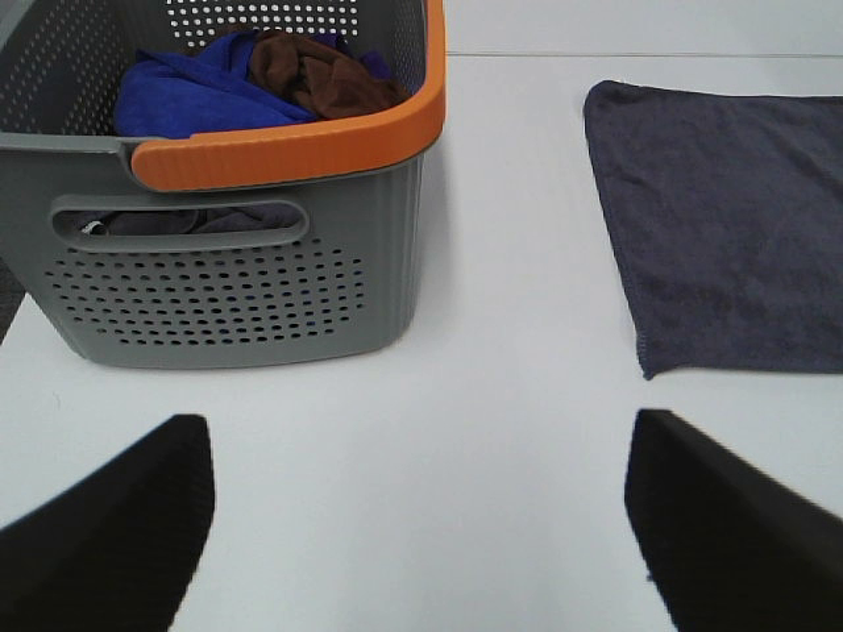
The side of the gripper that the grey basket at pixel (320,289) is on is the left.
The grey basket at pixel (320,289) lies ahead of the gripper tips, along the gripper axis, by 250 mm.
